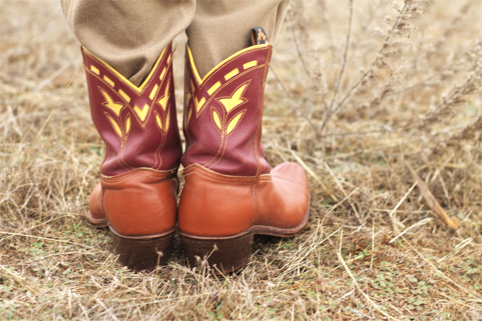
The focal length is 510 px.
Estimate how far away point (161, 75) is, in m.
0.549
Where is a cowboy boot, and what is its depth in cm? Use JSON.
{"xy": [234, 165], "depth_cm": 57.3}
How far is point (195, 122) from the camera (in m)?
0.576
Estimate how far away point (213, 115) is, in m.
0.564
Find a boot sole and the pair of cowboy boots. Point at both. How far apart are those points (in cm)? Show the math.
Boot sole: pixel (231, 246), depth ≈ 59.1 cm
Pair of cowboy boots: pixel (207, 163), depth ≈ 57.2 cm
Difference in the image plane ≈ 9.9 cm
Depth difference = 59.1 - 57.2 = 1.9 cm
Straight-line distance = √(difference in the image plane² + depth difference²) = √(9.9² + 1.9²) = 10.1 cm
